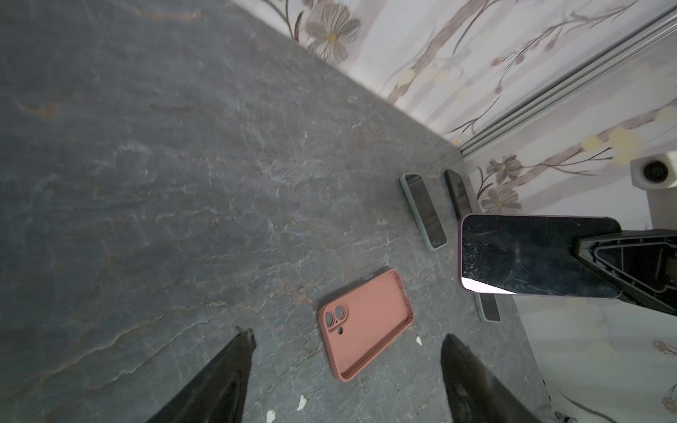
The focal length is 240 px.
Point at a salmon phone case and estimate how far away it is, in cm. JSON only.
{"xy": [363, 320], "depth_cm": 29.3}
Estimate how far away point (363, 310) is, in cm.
29.9
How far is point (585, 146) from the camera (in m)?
0.616
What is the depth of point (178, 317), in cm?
18.7
